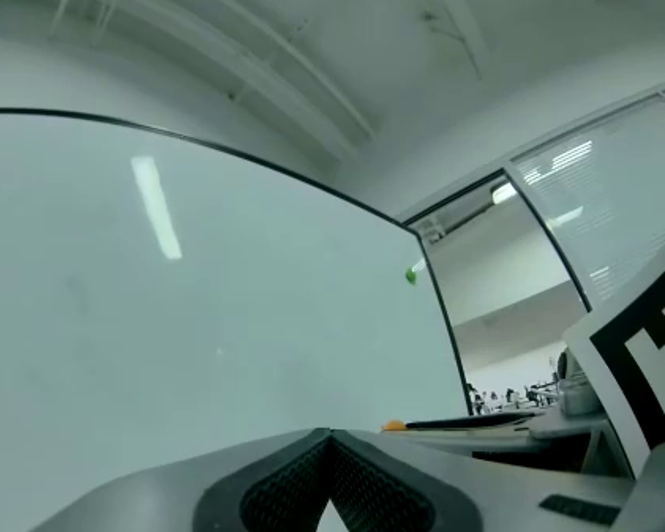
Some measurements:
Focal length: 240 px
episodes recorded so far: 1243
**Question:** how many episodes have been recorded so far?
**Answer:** 1243 episodes have been recorded so far.

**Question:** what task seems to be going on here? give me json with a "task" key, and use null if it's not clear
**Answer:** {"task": null}

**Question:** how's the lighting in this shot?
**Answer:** it's bright enough indoors, with a greenish tint and some glare from the ceiling lights.

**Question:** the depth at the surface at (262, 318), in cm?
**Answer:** 25.2 cm

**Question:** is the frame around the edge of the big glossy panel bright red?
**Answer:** no, it's black

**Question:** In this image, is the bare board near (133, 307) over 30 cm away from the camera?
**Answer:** No

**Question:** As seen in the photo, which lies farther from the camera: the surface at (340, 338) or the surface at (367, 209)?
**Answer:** The surface at (367, 209)

